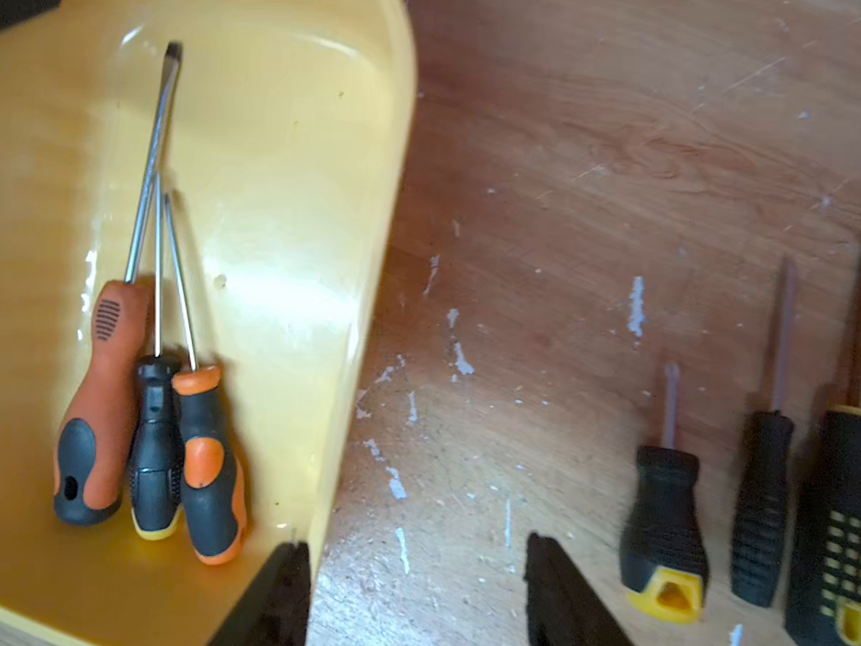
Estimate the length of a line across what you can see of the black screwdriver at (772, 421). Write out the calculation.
Actual size: about 14.4 cm
Edges: (750, 602), (793, 263)
Size in pixels = sqrt((793 - 750)^2 + (602 - 263)^2) = 342 px
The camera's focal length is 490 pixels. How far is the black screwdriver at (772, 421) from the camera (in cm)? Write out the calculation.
Depth = focal length * actual size / size in pixels = 490 * 14.4 / 342 = 20.6 cm
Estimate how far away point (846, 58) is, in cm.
25.4
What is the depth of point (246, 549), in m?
0.223
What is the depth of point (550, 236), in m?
0.253
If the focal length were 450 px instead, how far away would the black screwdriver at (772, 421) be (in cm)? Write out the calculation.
Depth = focal length * actual size / size in pixels = 450 * 14.4 / 342 = 18.9 cm
